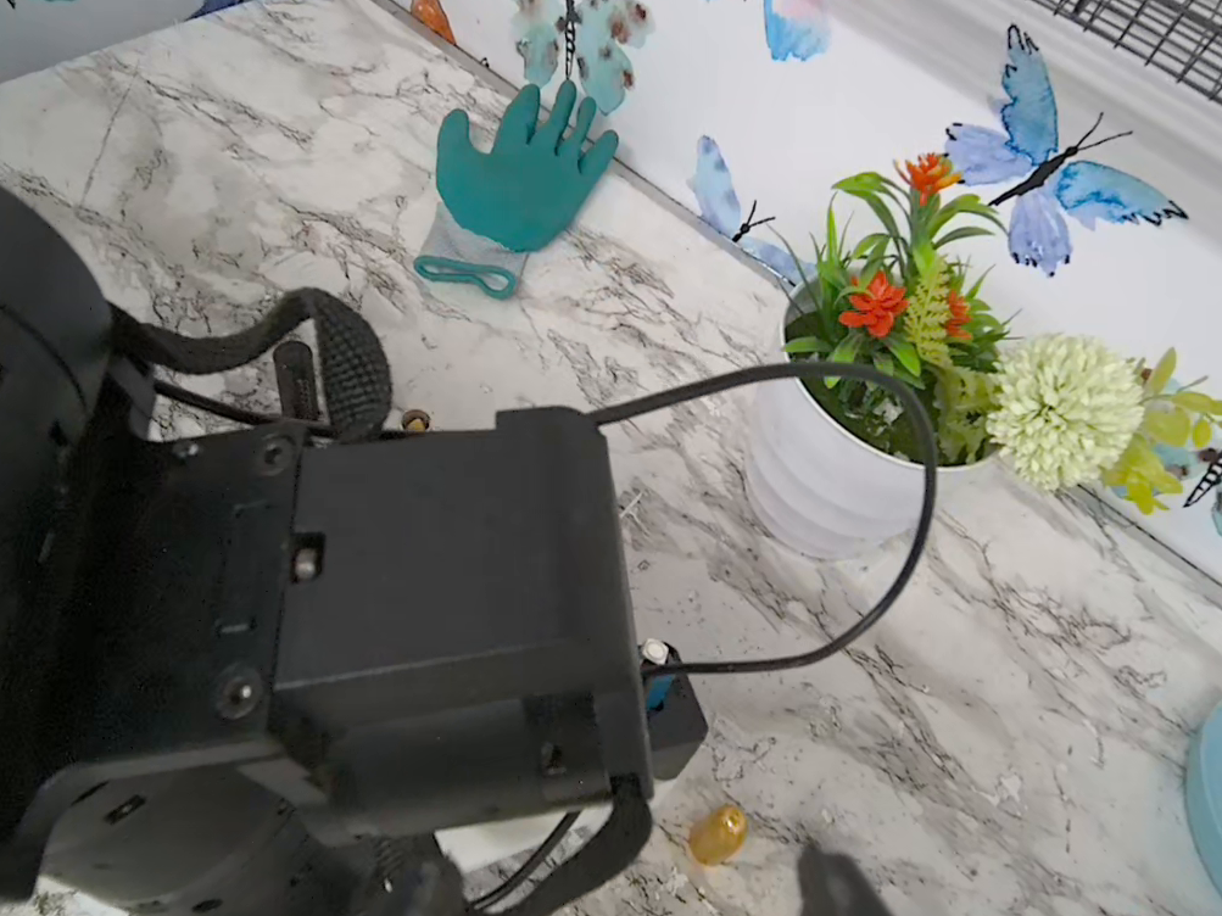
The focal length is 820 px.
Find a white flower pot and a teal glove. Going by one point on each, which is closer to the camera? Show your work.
White flower pot: pixel (832, 492), depth: about 40.6 cm
Teal glove: pixel (515, 193), depth: about 58.9 cm
Compare the depths: 40.6 < 58.9
Closer to the camera: white flower pot
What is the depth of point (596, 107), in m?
0.68
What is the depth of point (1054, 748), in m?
0.44
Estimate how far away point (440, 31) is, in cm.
73.9
